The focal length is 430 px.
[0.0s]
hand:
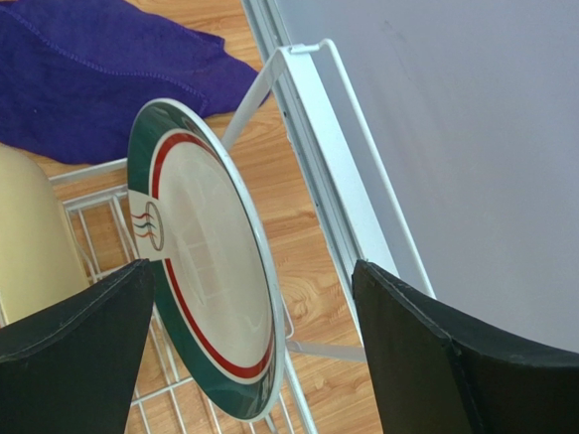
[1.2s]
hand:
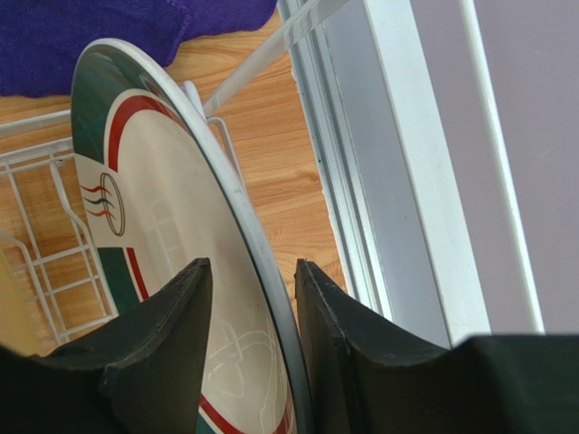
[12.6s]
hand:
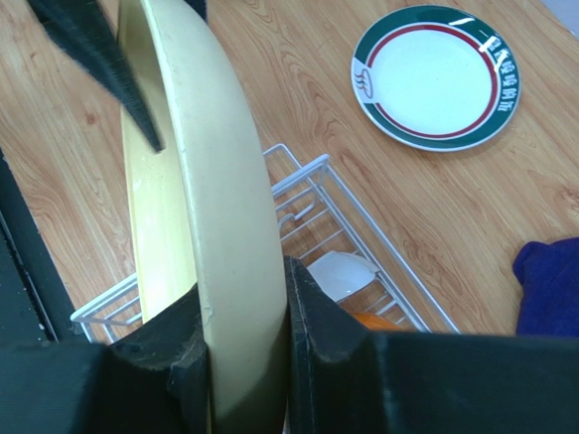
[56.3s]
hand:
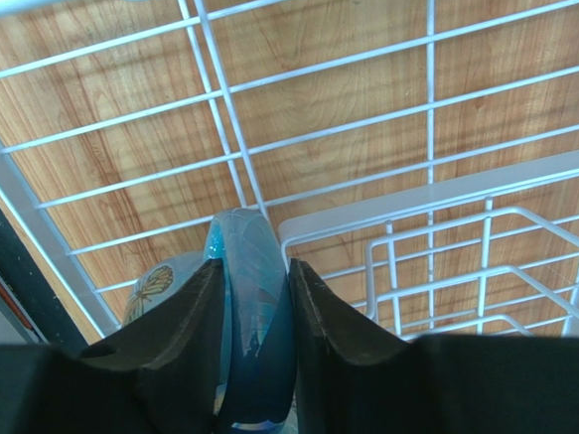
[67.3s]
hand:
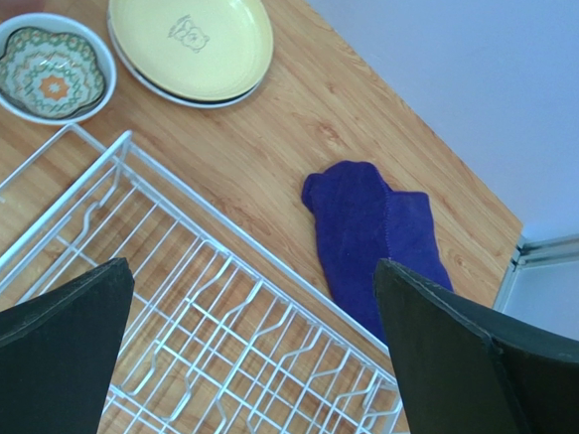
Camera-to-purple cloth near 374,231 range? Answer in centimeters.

around 57.7 centimeters

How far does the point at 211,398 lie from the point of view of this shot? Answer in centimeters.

around 44.1 centimeters

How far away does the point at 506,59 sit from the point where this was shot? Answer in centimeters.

around 55.7 centimeters

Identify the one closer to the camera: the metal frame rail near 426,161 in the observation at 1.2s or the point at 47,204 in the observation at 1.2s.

the metal frame rail near 426,161 in the observation at 1.2s

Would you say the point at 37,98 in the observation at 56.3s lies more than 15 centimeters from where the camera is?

yes

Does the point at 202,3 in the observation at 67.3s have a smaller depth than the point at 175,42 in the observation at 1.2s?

no

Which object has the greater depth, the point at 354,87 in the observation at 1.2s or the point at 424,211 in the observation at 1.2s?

the point at 354,87 in the observation at 1.2s

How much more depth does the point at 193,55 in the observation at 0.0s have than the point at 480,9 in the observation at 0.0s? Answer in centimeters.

around 14.9 centimeters

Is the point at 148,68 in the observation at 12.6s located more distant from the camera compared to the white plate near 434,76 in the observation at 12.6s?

no

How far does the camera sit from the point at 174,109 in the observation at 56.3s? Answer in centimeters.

around 20.5 centimeters

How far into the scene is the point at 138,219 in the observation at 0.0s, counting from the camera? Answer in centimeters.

around 33.4 centimeters

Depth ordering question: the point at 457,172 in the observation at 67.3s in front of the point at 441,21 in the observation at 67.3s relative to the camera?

no

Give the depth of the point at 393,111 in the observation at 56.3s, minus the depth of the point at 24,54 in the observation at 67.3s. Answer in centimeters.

-18.3 centimeters

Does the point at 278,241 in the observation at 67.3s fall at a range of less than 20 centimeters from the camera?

no

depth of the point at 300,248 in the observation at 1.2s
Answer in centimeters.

around 37.1 centimeters

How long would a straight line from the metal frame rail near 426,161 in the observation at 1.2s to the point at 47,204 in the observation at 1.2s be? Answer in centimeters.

around 28.1 centimeters

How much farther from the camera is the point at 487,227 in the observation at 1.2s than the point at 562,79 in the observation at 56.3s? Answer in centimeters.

8.5 centimeters

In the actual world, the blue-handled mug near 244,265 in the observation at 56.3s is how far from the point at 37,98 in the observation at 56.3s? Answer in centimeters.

around 14.0 centimeters

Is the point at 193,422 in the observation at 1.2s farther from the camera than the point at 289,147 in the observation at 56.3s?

no

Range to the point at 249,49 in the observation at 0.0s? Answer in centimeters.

around 49.5 centimeters

